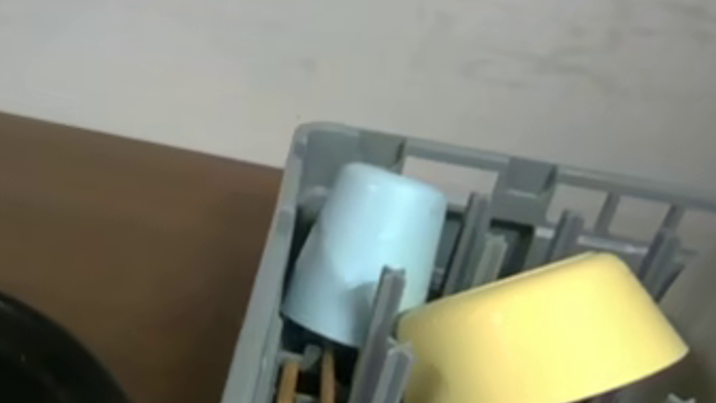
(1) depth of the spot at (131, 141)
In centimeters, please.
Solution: About 61.6 centimeters from the camera.
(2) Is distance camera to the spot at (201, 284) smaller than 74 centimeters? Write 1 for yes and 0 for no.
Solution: 1
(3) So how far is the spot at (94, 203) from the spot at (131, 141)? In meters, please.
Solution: ~0.129 meters
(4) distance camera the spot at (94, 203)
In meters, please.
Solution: Somewhere near 0.501 meters.
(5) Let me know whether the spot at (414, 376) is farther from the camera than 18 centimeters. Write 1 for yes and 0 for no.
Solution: 1
